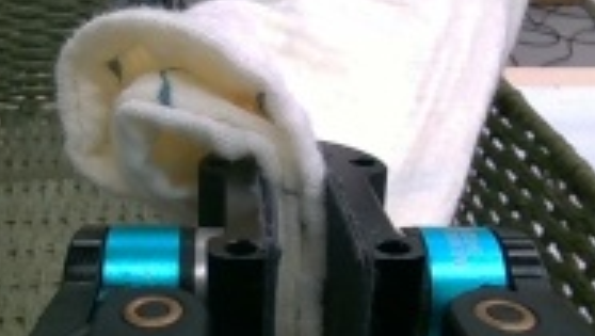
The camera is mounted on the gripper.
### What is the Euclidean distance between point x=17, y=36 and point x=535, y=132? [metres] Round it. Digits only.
0.32

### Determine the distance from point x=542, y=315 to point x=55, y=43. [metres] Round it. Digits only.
0.42

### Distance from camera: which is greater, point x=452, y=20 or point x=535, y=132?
point x=535, y=132

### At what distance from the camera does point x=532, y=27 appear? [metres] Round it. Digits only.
2.46

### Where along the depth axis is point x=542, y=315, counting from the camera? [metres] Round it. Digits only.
0.07

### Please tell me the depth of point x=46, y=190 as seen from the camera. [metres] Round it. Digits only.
0.39

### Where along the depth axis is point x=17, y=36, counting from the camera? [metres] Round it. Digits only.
0.43

